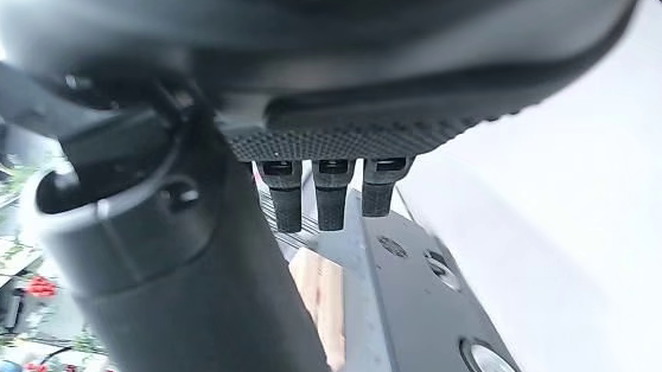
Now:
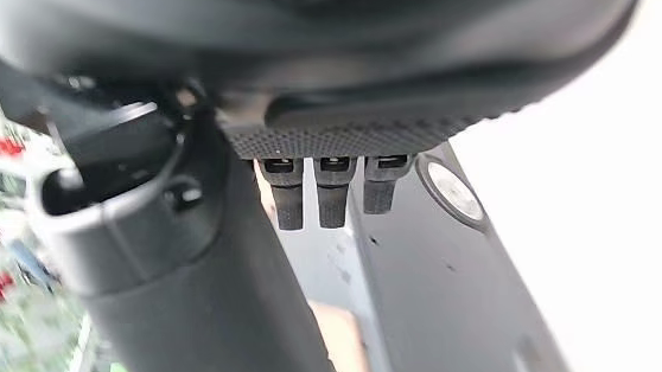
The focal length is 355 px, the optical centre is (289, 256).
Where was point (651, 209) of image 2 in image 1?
out of view
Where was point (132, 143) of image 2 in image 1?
on the gripper
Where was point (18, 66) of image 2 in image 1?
on the gripper
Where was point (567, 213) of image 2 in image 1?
out of view
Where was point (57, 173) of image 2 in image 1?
on the gripper
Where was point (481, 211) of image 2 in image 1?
out of view
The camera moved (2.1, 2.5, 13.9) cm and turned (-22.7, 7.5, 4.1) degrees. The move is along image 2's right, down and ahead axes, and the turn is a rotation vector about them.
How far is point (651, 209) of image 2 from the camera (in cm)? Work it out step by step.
Match in image 1: out of view, so can't triangulate
Depth by eye ≈ 50.6 cm
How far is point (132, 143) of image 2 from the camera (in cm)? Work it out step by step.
Match in image 1: it moves with the camera, so can't triangulate
Depth by eye ≈ 4.9 cm
